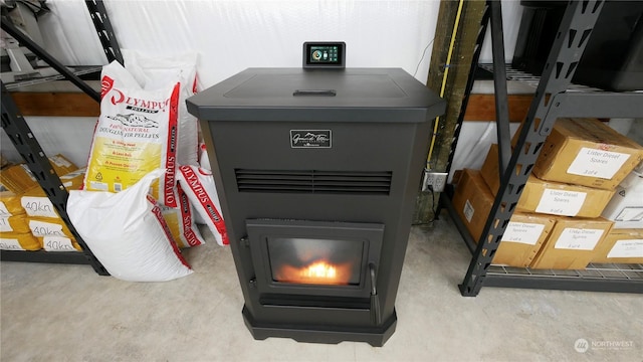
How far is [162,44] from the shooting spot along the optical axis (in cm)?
116

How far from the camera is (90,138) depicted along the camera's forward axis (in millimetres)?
1436

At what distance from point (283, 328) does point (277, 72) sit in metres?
0.83

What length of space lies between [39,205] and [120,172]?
1.19 ft

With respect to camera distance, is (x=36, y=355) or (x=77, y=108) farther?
(x=77, y=108)

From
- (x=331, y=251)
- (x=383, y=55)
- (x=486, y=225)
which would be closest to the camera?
(x=331, y=251)

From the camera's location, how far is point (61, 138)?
1.44m

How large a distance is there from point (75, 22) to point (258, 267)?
125cm

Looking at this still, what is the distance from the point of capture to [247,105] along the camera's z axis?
22.4 inches

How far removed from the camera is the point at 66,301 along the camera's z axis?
1.08 m

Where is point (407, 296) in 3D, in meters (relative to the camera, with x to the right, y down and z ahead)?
(0.33, 0.44, 1.08)

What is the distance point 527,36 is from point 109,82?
5.02 ft

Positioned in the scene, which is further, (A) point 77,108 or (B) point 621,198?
(A) point 77,108

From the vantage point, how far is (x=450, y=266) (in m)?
1.20

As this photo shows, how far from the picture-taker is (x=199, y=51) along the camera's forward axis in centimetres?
117

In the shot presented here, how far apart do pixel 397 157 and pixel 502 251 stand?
2.58 ft

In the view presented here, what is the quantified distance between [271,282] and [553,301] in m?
1.03

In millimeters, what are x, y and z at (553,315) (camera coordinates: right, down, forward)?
(814, 471, 1000)

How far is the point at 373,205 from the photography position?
67 cm

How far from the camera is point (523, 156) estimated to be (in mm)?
779

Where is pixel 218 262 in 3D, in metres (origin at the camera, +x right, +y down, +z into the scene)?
(-0.44, 0.35, 1.23)

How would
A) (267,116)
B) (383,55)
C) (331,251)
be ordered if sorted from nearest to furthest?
(267,116), (331,251), (383,55)

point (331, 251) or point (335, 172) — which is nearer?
point (335, 172)
